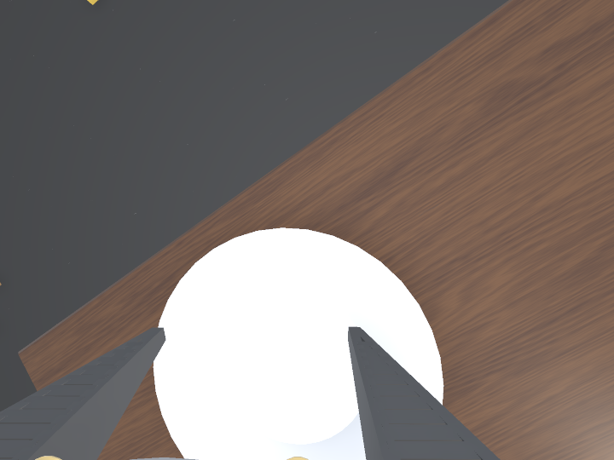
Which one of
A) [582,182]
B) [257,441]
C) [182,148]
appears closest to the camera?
[582,182]

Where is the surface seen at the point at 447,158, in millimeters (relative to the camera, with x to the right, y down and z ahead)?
(80, -41, 160)

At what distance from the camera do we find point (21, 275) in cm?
113.3

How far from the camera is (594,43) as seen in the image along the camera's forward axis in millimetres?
147

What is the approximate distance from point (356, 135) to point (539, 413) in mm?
184

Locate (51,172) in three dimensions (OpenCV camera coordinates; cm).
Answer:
(-100.8, -22.7, 110.8)

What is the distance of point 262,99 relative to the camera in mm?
963

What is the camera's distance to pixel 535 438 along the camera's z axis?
0.500 ft

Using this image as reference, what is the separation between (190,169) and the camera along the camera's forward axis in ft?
3.31

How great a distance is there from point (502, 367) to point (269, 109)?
96.9 centimetres

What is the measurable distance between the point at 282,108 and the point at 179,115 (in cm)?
38.4

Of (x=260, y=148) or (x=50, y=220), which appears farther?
(x=50, y=220)

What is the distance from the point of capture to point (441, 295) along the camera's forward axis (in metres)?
0.16

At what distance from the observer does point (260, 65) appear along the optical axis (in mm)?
964

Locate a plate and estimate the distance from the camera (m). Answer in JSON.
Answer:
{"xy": [281, 347], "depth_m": 0.172}

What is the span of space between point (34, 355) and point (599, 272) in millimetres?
366

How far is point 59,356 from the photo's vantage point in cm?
20.4

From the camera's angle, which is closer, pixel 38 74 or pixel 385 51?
pixel 385 51
